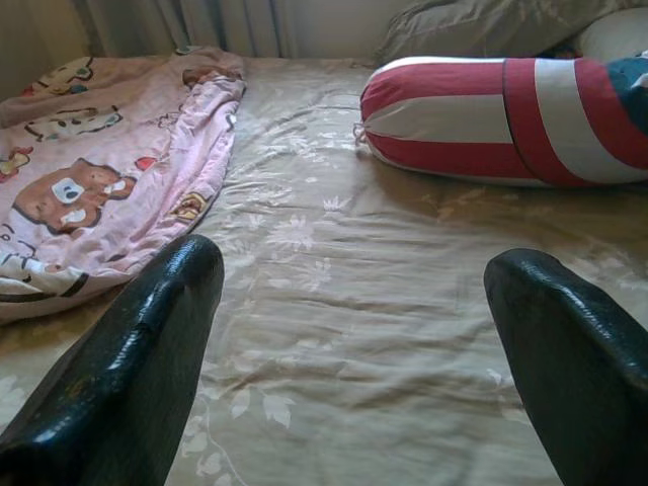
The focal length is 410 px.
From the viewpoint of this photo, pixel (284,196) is 0.743 m away.
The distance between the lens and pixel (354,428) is 0.410 m.
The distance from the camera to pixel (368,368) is 0.463 m.
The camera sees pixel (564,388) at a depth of 0.071 m.
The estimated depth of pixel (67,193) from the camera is 0.733 m.
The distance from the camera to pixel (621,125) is 0.591 m.
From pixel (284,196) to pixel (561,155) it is 0.462 m.
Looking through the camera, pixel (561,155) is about 0.629 m away.
